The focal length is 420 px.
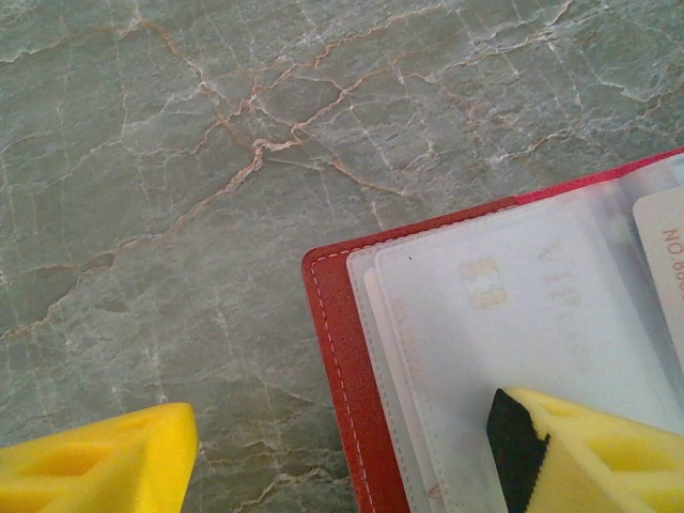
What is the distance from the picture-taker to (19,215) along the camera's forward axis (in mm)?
132

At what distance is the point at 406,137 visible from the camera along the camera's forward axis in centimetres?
11.8

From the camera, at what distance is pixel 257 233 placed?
11.9 centimetres

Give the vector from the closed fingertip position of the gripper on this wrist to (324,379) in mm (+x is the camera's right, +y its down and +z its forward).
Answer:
(-4, -3, 16)

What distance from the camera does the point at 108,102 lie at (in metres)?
0.135

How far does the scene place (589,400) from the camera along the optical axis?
0.096 m

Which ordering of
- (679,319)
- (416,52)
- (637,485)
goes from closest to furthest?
(637,485), (679,319), (416,52)

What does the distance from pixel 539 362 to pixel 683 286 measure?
35mm

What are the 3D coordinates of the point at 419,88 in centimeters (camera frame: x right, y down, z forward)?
(2.4, -4.9, 12.0)

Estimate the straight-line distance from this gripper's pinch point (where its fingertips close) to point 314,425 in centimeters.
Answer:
1.8

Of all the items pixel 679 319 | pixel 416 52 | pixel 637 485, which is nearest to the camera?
pixel 637 485

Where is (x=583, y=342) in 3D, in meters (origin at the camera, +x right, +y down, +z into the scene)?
(0.058, 0.020, 0.098)

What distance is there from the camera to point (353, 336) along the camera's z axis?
10.6cm

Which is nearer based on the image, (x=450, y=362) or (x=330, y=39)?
(x=450, y=362)

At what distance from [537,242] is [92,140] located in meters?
0.135

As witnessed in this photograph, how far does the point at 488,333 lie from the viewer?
10.1cm

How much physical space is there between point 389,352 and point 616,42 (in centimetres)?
10.5

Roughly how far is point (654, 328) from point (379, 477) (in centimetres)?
7.4

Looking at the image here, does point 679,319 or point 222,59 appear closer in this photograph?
point 679,319

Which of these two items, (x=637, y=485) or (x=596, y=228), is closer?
(x=637, y=485)

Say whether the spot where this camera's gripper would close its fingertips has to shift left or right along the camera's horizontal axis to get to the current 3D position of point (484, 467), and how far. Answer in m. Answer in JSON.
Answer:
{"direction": "right", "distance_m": 0.033}

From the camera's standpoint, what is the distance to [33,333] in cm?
12.4

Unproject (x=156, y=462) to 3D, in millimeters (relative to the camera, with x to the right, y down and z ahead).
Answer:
(-33, 37, 76)

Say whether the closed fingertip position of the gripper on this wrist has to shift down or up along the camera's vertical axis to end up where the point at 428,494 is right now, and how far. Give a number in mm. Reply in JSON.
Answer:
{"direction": "down", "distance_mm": 21}

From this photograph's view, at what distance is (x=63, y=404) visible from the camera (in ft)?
0.388

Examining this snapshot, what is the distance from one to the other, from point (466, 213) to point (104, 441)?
95 mm
